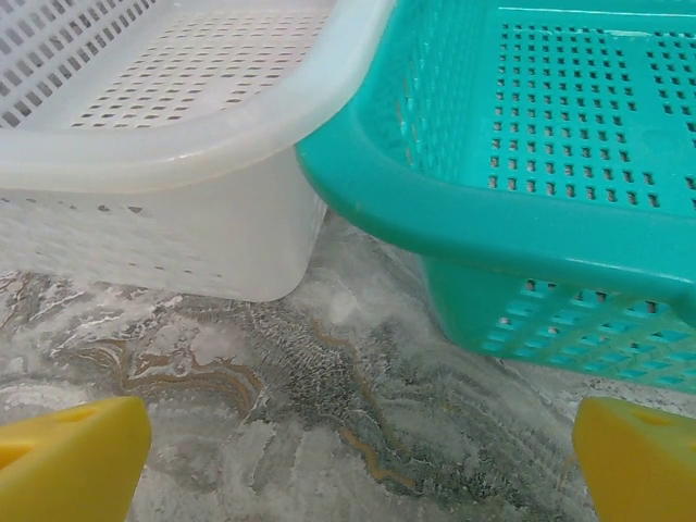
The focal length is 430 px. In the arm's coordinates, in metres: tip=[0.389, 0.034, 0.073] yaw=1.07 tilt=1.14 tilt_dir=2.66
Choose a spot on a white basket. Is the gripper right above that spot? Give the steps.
White basket: at (102, 151)
Spot straight below the gripper: (367, 481)
Error right in the image: about -0.040 m
Error up in the image: about 0.026 m
Image right, in the arm's axes = (cos(yaw), sin(yaw)) = (cos(1.07), sin(1.07)) = (0.480, 0.877)
Image up, in the arm's axes = (-sin(yaw), cos(yaw)) = (-0.877, 0.480)
Move = error right * image right + error up * image up = -0.040 * (0.480, 0.877) + 0.026 * (-0.877, 0.480) = (-0.042, -0.023) m
Target = tip + move = (0.389, 0.034) + (-0.042, -0.023) = (0.347, 0.011) m
Distance to move = sqrt((-0.042)^2 + (-0.023)^2) = 0.048 m
Lined up (within 0.02 m)? 0.048 >= 0.02, so no
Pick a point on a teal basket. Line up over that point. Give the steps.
Teal basket: at (513, 141)
Spot straight below the gripper: (367, 481)
Error right in the image: about 0.081 m
Error up in the image: about 0.163 m
Image right, in the arm's axes = (cos(yaw), sin(yaw)) = (cos(1.07), sin(1.07)) = (0.480, 0.877)
Image up, in the arm's axes = (-sin(yaw), cos(yaw)) = (-0.877, 0.480)
Move = error right * image right + error up * image up = 0.081 * (0.480, 0.877) + 0.163 * (-0.877, 0.480) = (-0.104, 0.149) m
Target = tip + move = (0.389, 0.034) + (-0.104, 0.149) = (0.285, 0.183) m
Distance to move = sqrt((-0.104)^2 + 0.149^2) = 0.182 m
Lined up before moving (within 0.02 m)? 0.182 >= 0.02, so no
